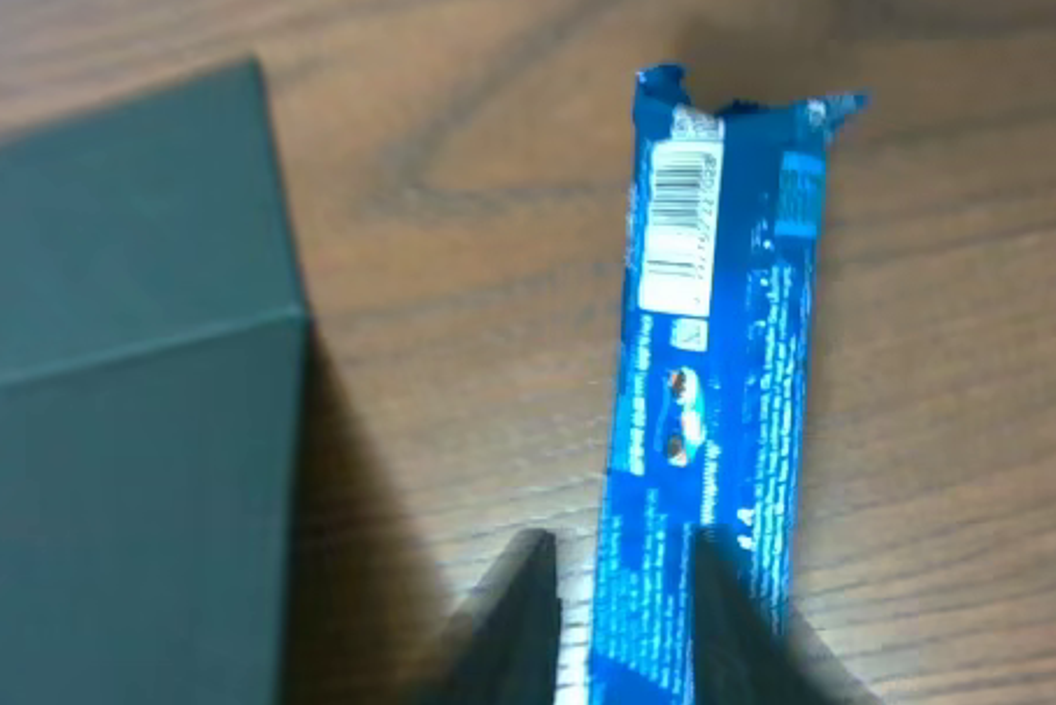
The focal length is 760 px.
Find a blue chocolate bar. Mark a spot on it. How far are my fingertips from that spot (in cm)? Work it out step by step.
Where the fingertips would meet: pixel (612, 583), depth: about 9.5 cm
Blue chocolate bar: pixel (731, 166), depth: about 15.2 cm
Forward = object depth - fingertip depth = 15.2 - 9.5 = 5.7 cm
Right of the fingertips: about 2.4 cm
Down from the fingertips: about -6.3 cm
Total distance = sqrt(forward^2 + right^2 + down^2) = sqrt(5.7^2 + 2.4^2 + (-6.3)^2) = 8.8 cm
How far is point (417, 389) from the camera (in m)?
0.215
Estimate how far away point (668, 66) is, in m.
0.182
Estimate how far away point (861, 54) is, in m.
0.190
